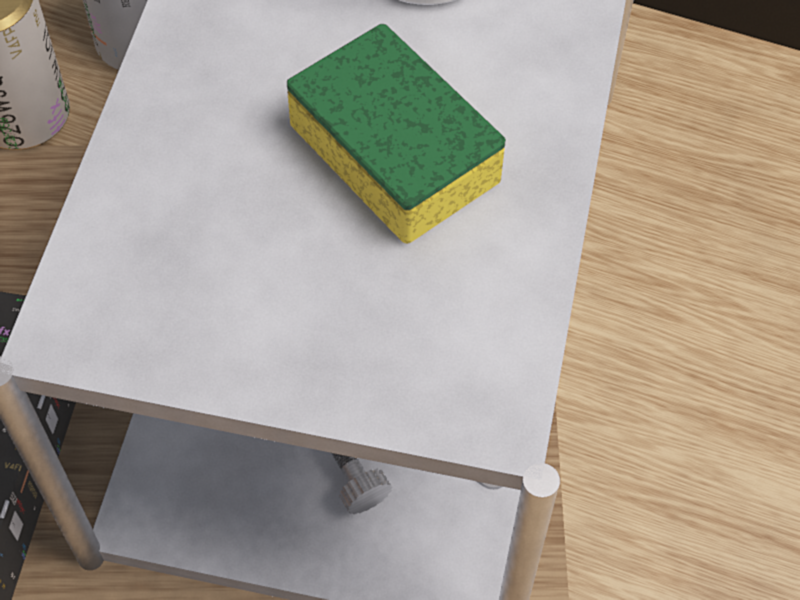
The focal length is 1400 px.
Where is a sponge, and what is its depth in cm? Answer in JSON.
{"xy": [395, 132], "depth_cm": 63.8}
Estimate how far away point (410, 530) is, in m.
0.802
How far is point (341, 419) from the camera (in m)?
0.601
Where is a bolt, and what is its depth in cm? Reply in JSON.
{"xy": [361, 485], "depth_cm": 78.5}
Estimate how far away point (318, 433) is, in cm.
59.7
